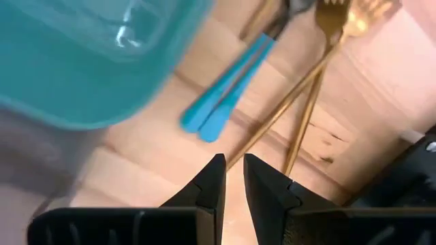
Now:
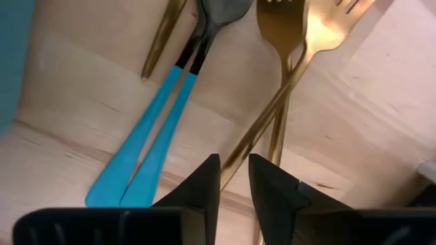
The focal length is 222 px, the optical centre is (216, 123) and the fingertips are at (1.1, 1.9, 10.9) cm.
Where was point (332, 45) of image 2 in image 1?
[357, 33]
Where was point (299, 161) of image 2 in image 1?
[324, 115]
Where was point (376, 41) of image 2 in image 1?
[383, 37]
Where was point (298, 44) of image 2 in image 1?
[338, 30]
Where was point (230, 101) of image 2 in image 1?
[289, 63]
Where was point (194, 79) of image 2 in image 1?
[272, 44]
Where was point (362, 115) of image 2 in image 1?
[368, 88]
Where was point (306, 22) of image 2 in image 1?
[345, 16]
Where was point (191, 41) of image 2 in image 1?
[275, 18]
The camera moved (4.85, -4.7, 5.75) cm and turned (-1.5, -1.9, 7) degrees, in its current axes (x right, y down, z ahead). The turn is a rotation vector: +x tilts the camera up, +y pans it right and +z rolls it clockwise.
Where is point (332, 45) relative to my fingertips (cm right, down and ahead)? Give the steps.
Match in image 1: (357, 33)
Lens distortion: small
Without the rotation = (357, 33) rotated by (1.5, 1.9, -7) degrees = (356, 7)
Parallax in y = 7 − 45 = -38 px
Pixels from centre = 7 − 123 = -116 px
Depth = (focal length × move down − pixels from centre × move ahead) / parallax = (222 × (-4.7) − (-116) × 5.75) / (-38) = (-1043.4 − (-667)) / (-38) = -376.4 / (-38) = 9.9 cm
Right of the camera = (x − centre x) × depth / focal length = (332 − 216) × 9.9 / 222 = 5.2 cm
Down from the camera = (y − centre y) × depth / focal length = (45 − 123) × 9.9 / 222 = -3.5 cm
Offset = (right, down, depth) − fingertips = (5.2, -3.5, 9.9) − (1.1, 1.9, 10.9) = (4.1, -5.4, -1.0) cm
Would the fingertips close on that exact spot? no
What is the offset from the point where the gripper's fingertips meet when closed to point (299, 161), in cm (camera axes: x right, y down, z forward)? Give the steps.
Match in image 1: (324, 115)
Lens distortion: small
Without the rotation = (324, 115) rotated by (1.5, 1.9, -7) degrees = (331, 95)
Parallax in y = 95 − 161 = -66 px
Pixels from centre = 95 − 123 = -28 px
Depth = (focal length × move down − pixels from centre × move ahead) / parallax = (222 × (-4.7) − (-28) × 5.75) / (-66) = (-1043.4 − (-161)) / (-66) = -882.4 / (-66) = 13.4 cm
Right of the camera = (x − centre x) × depth / focal length = (299 − 216) × 13.4 / 222 = 5.0 cm
Down from the camera = (y − centre y) × depth / focal length = (161 − 123) × 13.4 / 222 = 2.3 cm
Offset = (right, down, depth) − fingertips = (5.0, 2.3, 13.4) − (1.1, 1.9, 10.9) = (3.9, 0.4, 2.5) cm
Would the fingertips close on that exact spot? no
